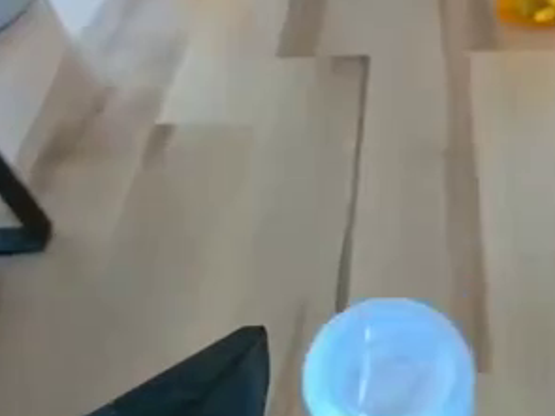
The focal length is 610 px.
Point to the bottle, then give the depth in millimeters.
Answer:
(386, 401), 116 millimeters

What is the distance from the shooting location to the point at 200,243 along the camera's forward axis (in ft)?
0.72

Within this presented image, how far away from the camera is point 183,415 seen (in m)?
0.07

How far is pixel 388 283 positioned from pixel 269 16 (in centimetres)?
17.1

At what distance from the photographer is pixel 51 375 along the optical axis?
19.6 cm

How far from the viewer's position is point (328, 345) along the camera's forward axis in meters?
0.12

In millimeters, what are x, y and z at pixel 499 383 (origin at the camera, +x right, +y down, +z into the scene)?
(63, 50, 162)

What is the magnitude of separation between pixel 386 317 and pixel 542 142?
0.13 meters

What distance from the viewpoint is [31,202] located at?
0.22m

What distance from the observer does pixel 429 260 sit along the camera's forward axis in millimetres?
195

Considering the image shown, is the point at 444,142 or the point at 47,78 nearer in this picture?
the point at 444,142

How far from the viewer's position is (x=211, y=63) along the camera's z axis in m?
0.29

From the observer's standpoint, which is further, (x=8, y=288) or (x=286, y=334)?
(x=8, y=288)

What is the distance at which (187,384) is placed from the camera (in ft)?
0.27

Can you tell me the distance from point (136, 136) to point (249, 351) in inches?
7.30

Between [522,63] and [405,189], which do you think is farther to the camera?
[522,63]

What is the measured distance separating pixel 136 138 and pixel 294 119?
0.07 metres

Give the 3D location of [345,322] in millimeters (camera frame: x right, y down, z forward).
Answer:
(15, 24, 128)
